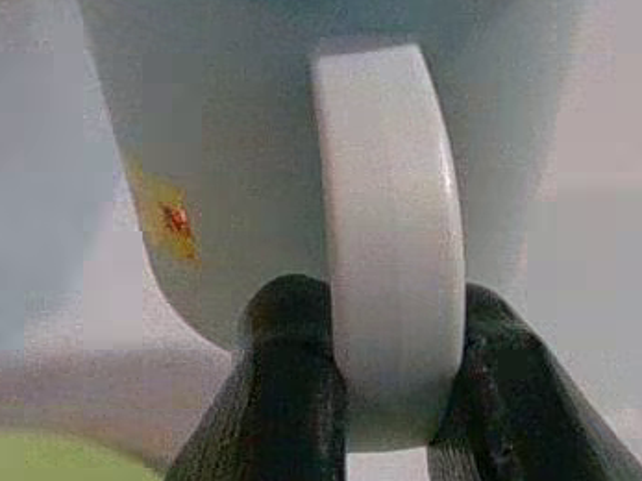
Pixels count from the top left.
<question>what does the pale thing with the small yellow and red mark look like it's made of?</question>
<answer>it looks like glazed ceramic.</answer>
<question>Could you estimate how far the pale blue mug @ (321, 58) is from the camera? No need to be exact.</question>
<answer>approximately 9cm</answer>
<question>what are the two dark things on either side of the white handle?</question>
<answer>the gripper's fingers</answer>
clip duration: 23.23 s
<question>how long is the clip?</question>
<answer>23.23 seconds</answer>
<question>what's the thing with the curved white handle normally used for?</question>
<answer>it's normally used for drinking things like coffee or tea.</answer>
